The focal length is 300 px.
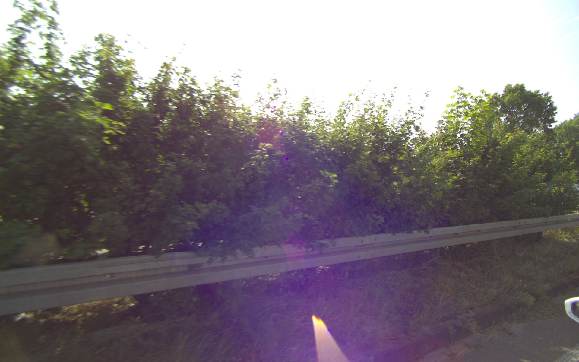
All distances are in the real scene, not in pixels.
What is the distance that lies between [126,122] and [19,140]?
0.66 meters

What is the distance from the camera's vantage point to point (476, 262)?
4.80 metres

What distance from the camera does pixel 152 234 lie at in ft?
7.30

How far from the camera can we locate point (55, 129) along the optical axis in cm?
198

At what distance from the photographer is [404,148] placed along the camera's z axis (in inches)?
156

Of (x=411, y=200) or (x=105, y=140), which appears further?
(x=411, y=200)

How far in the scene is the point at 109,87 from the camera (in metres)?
2.30

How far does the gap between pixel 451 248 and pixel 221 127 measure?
478 cm

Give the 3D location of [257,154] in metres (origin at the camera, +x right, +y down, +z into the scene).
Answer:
(-0.28, -0.23, 2.49)

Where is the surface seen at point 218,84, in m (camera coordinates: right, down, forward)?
(-0.74, -0.95, 2.97)

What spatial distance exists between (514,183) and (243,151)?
4.81 m

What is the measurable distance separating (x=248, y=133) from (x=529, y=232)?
24.1 feet

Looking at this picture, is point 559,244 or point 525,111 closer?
point 559,244

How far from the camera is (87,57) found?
2.12 m

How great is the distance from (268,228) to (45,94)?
1.92 metres

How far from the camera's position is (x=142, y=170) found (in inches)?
92.4

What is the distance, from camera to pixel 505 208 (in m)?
5.55

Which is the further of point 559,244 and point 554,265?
point 559,244

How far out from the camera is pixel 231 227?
8.34 feet

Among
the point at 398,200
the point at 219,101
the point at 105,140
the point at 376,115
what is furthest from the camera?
the point at 376,115

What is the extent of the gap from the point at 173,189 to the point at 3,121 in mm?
1219

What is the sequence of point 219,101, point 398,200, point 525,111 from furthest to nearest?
point 525,111 → point 398,200 → point 219,101

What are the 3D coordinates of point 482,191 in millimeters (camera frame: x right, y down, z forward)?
(3126, 136, 4874)
